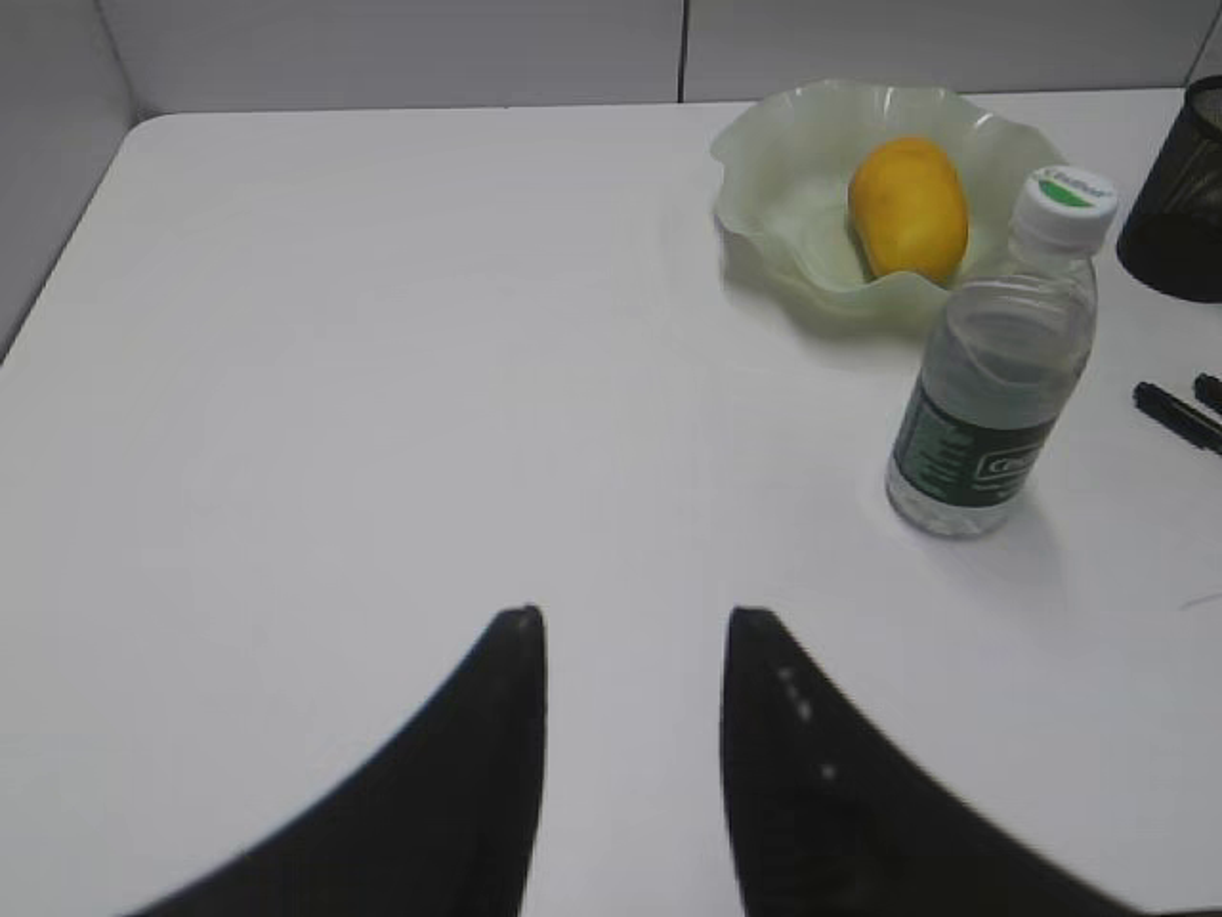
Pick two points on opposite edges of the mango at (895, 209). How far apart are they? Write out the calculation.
True size ≈ 6.5 cm
Opposite edges: (850, 209), (967, 209)
Apparent size = 967 - 850 = 117 px
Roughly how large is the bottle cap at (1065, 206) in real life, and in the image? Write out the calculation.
True size ≈ 3.1 cm
Opposite edges: (1051, 251), (1078, 169)
Apparent size = √((1078 - 1051)² + (251 - 169)²) = 86 px
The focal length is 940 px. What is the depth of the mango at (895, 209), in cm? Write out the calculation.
Depth = focal length × true size / apparent size = 940 × 6.5 / 117 = 52.2 cm
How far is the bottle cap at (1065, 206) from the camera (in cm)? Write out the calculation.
Depth = focal length × true size / apparent size = 940 × 3.1 / 86 = 33.9 cm
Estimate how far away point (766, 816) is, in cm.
9.2
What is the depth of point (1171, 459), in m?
0.462
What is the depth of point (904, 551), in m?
0.420
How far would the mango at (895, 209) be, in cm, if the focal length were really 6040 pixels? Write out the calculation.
Depth = focal length × true size / apparent size = 6040 × 6.5 / 117 = 335.6 cm
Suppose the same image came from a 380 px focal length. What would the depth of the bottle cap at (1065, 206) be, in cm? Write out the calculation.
Depth = focal length × true size / apparent size = 380 × 3.1 / 86 = 13.7 cm
